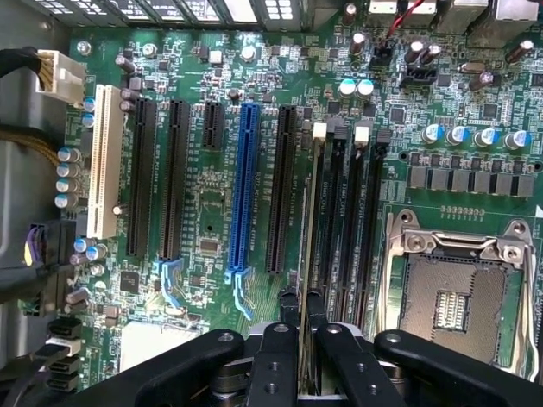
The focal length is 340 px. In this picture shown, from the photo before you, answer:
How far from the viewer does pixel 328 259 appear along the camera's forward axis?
0.603 feet

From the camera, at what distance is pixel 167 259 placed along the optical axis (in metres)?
0.189

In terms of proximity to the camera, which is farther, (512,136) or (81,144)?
(81,144)

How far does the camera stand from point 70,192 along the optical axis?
8.03 inches

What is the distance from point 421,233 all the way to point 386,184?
31 mm

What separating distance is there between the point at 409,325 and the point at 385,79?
0.132 metres

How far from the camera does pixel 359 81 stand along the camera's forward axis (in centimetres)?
18.2

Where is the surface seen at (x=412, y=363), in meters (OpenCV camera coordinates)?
(0.039, 0.045, 0.094)

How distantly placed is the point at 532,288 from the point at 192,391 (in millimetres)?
176

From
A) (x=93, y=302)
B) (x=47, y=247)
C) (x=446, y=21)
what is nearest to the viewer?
(x=446, y=21)

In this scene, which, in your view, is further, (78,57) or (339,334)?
(78,57)

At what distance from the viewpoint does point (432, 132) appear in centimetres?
17.0

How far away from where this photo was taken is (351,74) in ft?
0.600

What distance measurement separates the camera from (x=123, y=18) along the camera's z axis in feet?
0.623

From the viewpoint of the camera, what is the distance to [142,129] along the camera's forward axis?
0.189 metres

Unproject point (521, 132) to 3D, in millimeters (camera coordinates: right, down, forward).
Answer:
(123, -35, 164)

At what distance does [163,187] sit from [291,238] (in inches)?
3.15

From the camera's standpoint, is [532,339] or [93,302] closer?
[532,339]

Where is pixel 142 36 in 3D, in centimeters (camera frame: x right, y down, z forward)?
(-7.6, -9.8, 19.8)

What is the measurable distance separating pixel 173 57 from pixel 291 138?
85 mm

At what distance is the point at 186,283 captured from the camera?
0.199 metres

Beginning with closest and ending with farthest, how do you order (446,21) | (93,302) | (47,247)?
(446,21) → (47,247) → (93,302)

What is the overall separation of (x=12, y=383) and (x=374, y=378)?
22.2 centimetres
